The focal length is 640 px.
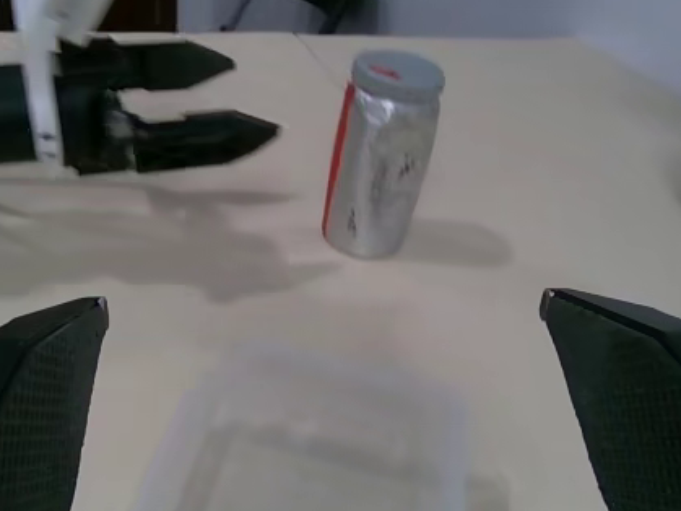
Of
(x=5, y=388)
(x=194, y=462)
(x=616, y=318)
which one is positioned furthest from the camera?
(x=194, y=462)

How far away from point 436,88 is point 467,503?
7.67 inches

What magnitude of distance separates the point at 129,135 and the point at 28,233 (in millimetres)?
107

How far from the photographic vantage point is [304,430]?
0.892 feet

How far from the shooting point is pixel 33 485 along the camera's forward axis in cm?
6.9

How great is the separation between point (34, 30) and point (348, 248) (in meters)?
0.20

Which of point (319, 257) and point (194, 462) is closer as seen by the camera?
point (194, 462)

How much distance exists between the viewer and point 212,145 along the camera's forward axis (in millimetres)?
298

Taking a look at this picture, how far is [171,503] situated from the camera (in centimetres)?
23.3

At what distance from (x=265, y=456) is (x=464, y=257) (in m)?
0.19

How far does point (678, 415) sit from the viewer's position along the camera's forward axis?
7.5 centimetres

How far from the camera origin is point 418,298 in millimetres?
358

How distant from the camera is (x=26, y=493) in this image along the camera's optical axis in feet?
0.22

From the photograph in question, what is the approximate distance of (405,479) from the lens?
0.854 ft

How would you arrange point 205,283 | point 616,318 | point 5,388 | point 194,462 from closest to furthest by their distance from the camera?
1. point 5,388
2. point 616,318
3. point 194,462
4. point 205,283

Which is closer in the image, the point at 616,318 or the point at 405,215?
the point at 616,318

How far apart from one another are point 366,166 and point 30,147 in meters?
0.17

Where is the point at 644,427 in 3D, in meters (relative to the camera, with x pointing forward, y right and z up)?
(0.081, 0.037, -0.021)

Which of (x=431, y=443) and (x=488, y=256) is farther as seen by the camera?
(x=488, y=256)

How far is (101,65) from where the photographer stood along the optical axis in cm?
29.2

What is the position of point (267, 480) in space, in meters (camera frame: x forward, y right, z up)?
(0.250, -0.029, -0.089)

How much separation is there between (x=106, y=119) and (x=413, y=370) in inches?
7.35

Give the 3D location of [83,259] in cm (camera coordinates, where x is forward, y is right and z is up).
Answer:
(33.6, -13.9, -0.2)
